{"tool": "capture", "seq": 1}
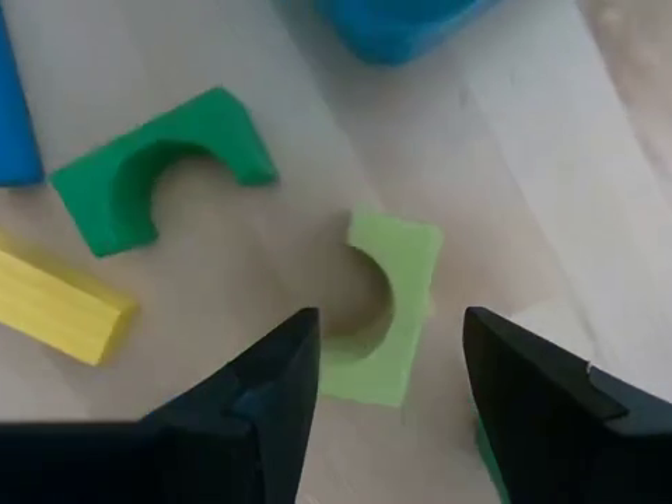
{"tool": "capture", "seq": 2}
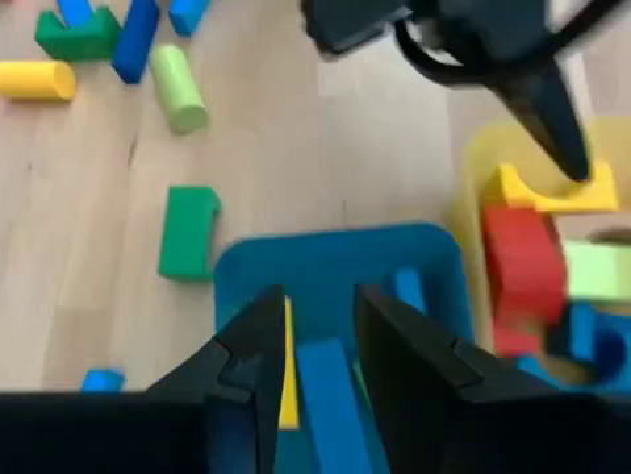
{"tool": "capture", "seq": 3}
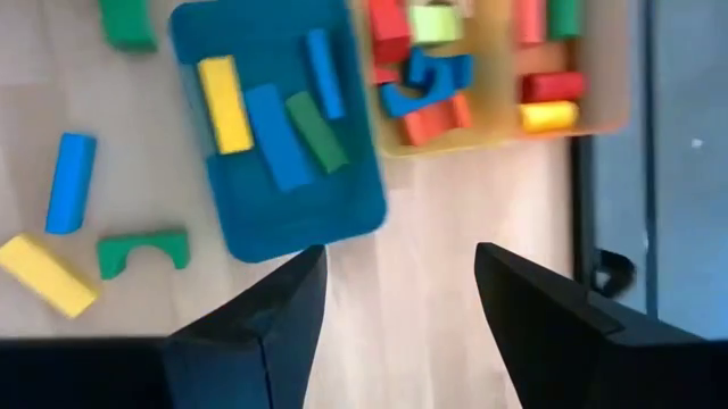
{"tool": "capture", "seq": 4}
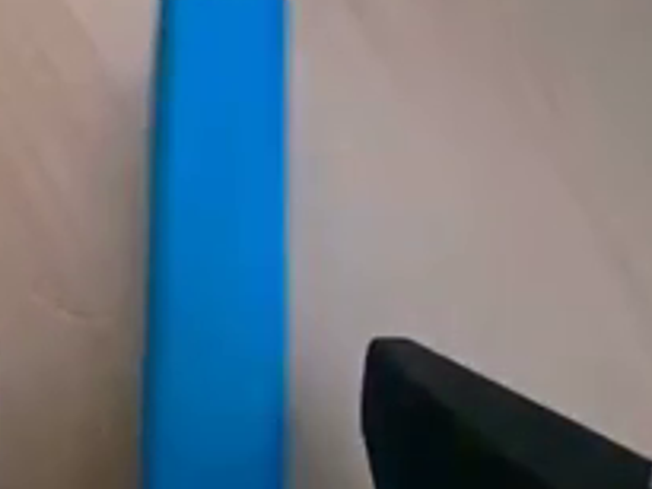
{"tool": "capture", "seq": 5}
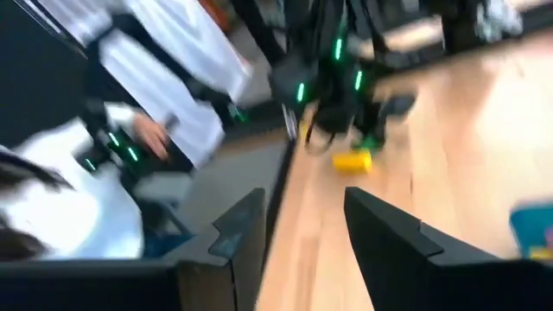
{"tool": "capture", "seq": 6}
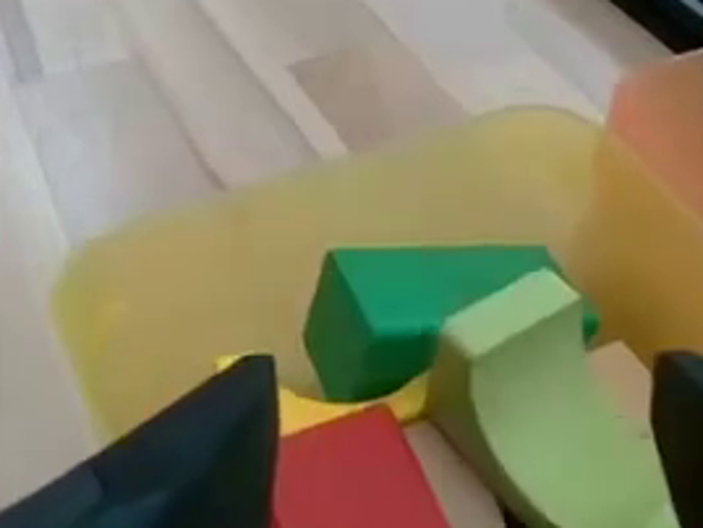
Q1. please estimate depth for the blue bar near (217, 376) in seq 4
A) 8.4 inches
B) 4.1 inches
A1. B

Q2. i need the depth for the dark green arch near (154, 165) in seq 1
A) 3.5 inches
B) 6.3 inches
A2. B

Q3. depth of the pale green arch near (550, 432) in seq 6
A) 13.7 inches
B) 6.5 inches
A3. B

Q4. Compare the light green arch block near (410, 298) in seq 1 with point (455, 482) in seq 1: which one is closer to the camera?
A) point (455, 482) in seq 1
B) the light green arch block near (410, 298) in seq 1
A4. B

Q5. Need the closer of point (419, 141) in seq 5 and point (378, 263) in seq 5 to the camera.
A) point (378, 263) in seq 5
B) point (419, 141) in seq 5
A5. A

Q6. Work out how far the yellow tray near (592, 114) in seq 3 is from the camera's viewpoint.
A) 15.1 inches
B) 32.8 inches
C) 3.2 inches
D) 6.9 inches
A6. A

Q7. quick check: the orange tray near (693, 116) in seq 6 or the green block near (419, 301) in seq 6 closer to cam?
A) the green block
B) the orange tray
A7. A

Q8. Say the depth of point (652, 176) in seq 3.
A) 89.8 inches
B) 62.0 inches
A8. B

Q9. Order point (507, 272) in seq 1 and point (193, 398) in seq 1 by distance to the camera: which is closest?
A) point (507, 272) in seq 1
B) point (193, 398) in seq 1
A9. B

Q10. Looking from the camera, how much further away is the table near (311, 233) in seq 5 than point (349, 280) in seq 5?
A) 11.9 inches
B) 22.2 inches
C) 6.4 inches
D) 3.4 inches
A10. D

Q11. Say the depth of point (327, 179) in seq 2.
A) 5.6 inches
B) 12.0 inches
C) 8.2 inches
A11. B

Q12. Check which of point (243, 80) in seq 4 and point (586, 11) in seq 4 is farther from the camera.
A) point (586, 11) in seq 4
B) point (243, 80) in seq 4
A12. A

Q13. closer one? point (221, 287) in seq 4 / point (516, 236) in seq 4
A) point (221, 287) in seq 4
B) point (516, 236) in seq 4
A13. A

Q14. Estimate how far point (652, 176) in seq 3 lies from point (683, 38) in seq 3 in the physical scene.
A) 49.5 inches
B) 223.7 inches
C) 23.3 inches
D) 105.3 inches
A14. C

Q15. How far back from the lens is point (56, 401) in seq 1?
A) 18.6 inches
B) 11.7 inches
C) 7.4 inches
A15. C

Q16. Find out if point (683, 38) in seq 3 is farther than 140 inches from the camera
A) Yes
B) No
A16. B

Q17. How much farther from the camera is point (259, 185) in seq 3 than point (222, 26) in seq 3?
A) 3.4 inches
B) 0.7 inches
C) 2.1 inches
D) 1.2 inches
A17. C

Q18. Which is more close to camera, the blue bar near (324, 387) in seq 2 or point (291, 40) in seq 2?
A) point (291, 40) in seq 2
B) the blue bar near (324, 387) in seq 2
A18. B

